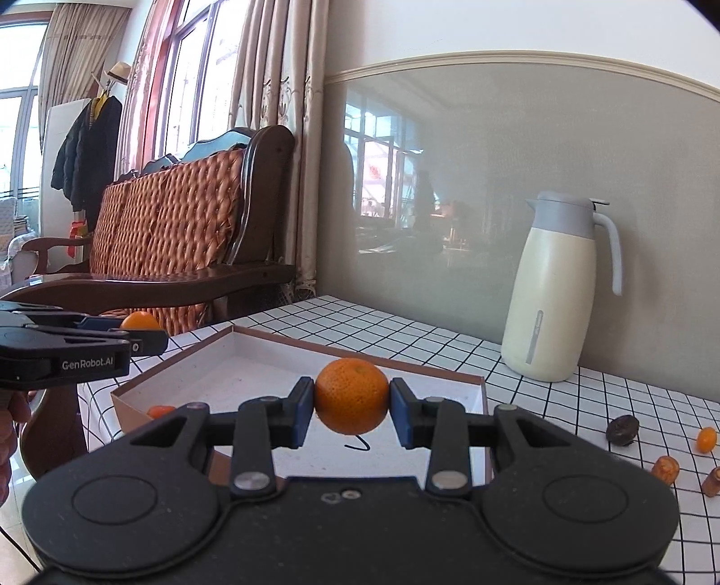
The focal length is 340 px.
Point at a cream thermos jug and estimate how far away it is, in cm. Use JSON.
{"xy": [556, 288], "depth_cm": 39.6}
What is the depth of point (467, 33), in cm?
50.3
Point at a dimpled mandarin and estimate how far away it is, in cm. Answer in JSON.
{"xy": [352, 395], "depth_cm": 12.8}
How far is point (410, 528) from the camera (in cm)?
4.5
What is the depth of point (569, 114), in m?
0.428
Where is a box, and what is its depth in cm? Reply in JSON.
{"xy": [483, 396], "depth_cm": 31.0}
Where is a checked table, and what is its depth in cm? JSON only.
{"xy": [585, 392], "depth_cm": 39.3}
